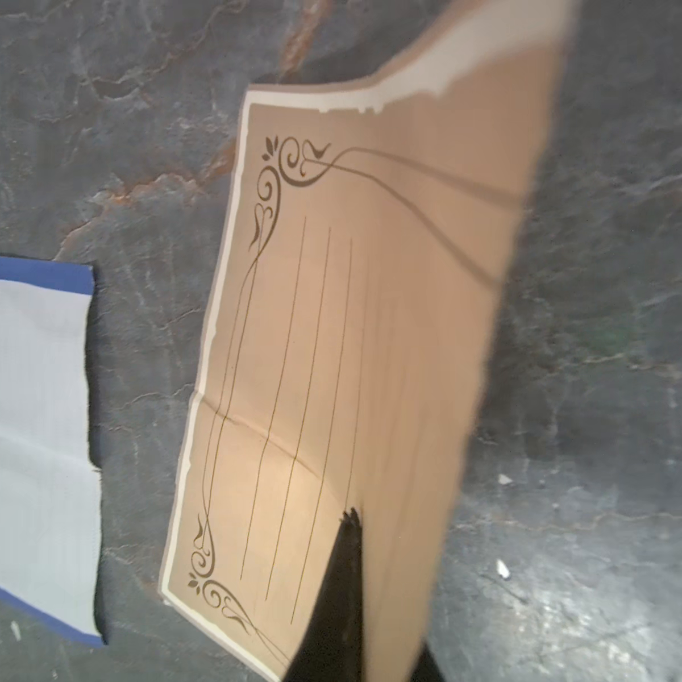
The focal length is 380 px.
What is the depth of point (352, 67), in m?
0.105
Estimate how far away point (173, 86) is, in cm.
12.8
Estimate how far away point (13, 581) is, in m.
0.200
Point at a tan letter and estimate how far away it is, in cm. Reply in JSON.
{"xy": [350, 308], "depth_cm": 11.2}
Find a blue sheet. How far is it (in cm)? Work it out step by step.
Location: (24, 412)
Edge pixels: (2, 256), (14, 604)
Apparent size = √((14 − 2)² + (604 − 256)²) = 348 px
Real size ≈ 17.2 cm
Distance = focal length × real size ÷ apparent size = 380 × 17.2 ÷ 348 = 18.8 cm
